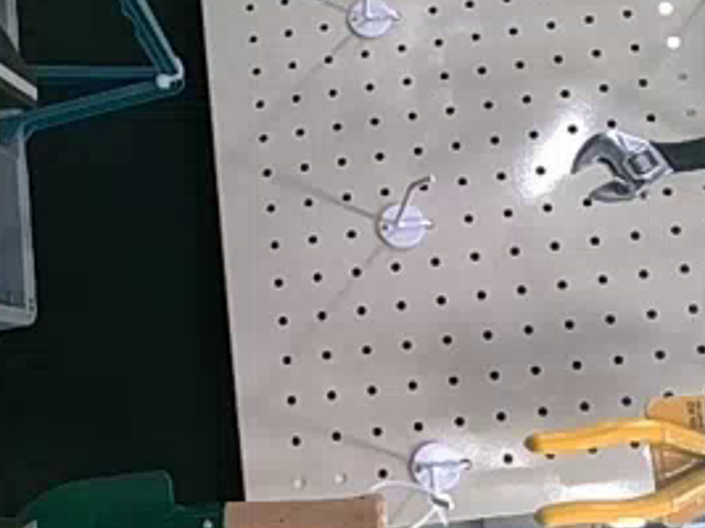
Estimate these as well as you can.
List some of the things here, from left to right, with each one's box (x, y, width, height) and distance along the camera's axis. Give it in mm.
- white wall hook: [378, 177, 58, 74]; 420 mm
- white wall hook: [409, 441, 64, 53]; 393 mm

